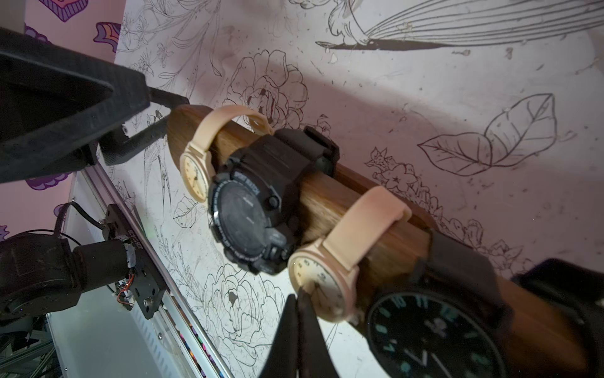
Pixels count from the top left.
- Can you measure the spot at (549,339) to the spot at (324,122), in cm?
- 16.0 centimeters
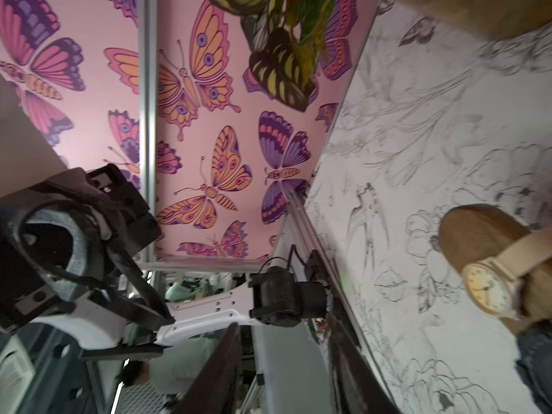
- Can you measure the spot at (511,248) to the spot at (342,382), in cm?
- 13.6 centimeters
